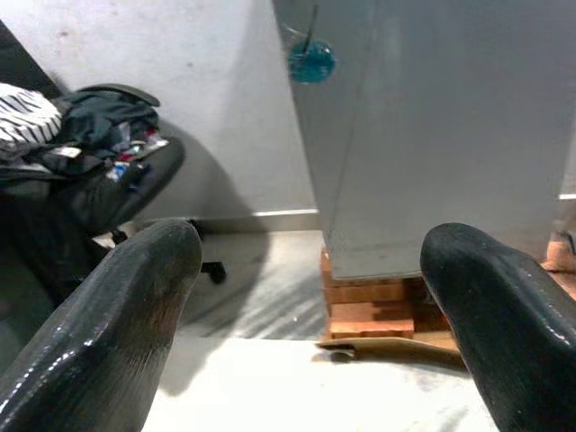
distance between the spot at (351, 183) and the spot at (22, 206) (inches): 28.4
the spot at (473, 364) z-depth (inches): 3.2
sensor-to-spot at (22, 206) distance (inches): 31.6
the spot at (351, 183)-the spot at (125, 91) closer to camera: spot at (351, 183)
camera range to the spot at (528, 263) (inches): 2.8
camera depth of the spot at (513, 251) (inches): 2.9
